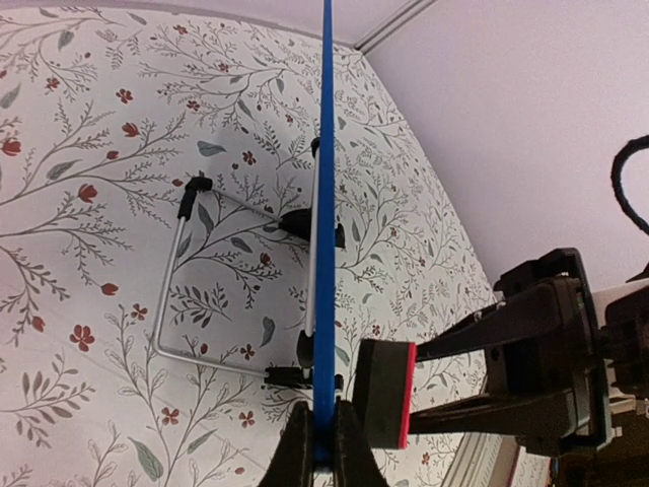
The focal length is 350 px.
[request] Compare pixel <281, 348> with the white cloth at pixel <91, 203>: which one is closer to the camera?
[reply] white cloth at pixel <91, 203>
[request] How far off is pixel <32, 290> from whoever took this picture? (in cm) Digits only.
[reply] 16.6
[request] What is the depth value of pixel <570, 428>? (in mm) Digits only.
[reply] 102
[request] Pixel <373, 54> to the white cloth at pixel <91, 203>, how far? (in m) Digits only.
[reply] 0.757
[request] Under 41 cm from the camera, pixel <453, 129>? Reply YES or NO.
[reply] NO
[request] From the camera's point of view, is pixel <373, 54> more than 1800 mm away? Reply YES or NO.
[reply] NO
